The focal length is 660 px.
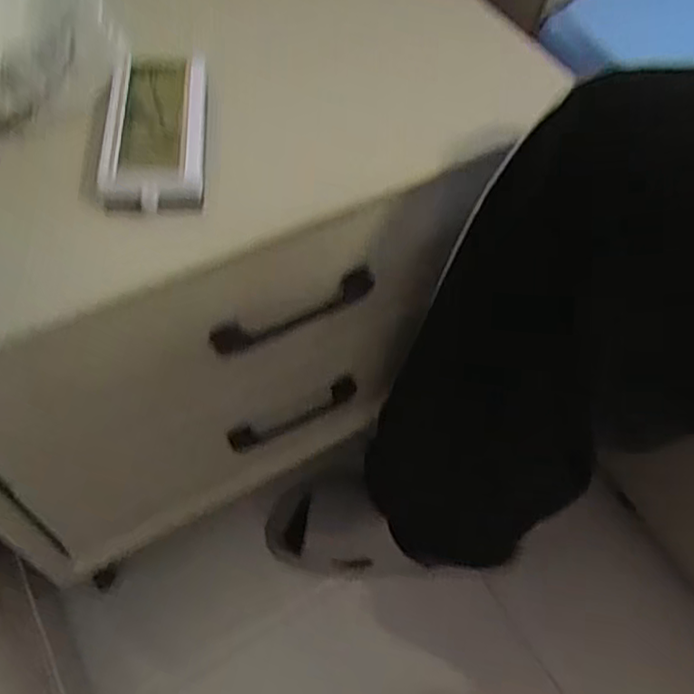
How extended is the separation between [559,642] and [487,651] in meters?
0.48

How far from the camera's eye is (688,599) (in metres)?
0.63

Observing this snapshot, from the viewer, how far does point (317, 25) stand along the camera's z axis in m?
0.60

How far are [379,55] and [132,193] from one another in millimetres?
338

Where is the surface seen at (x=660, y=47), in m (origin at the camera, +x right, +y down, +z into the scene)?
(0.331, -0.316, 0.696)

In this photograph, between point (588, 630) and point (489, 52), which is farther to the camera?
point (588, 630)

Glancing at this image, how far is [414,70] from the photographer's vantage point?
608 millimetres

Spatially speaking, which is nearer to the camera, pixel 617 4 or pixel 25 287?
pixel 25 287

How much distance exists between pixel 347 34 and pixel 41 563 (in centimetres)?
52.2

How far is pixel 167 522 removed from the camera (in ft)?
2.04

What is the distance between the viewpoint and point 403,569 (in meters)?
0.70

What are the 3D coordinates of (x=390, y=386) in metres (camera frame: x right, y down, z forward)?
(0.041, 0.037, 0.623)

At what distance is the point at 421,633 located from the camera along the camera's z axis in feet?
3.67

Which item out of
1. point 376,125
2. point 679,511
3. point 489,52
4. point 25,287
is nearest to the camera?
point 25,287

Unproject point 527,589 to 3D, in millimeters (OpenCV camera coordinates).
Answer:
(187, 251, 691)

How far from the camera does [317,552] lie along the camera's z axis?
2.331 feet

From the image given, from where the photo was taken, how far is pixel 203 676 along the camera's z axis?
109.7cm

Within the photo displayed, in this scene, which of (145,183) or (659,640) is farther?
(659,640)

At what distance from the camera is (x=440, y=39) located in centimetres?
55.8

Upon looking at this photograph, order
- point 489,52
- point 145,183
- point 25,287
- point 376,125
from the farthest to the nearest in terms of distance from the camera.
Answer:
1. point 376,125
2. point 489,52
3. point 25,287
4. point 145,183

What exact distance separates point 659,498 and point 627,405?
10.5 centimetres

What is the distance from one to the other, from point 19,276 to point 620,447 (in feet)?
1.67
